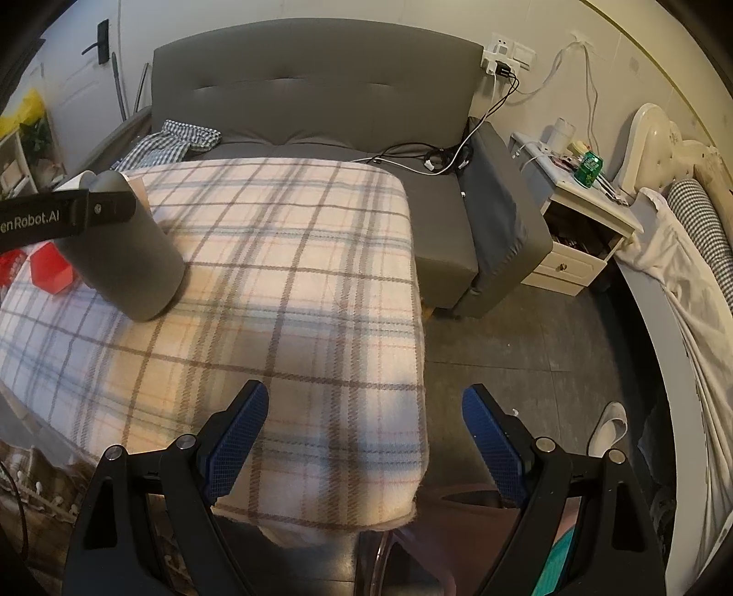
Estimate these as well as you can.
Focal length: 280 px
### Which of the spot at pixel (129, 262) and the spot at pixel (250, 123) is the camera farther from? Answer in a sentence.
The spot at pixel (250, 123) is the farther one.

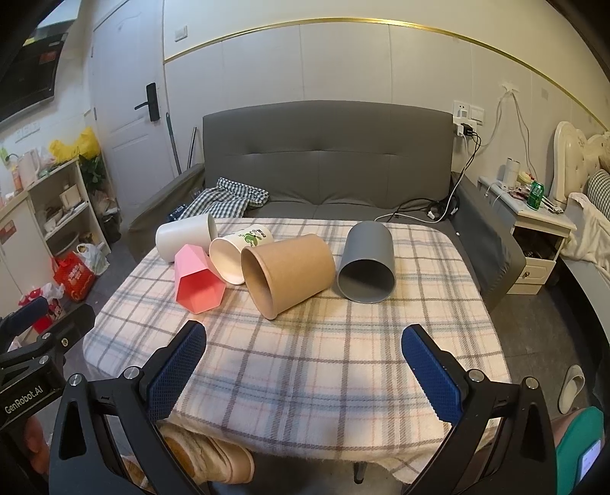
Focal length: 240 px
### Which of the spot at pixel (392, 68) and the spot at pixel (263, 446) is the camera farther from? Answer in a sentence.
The spot at pixel (392, 68) is the farther one.

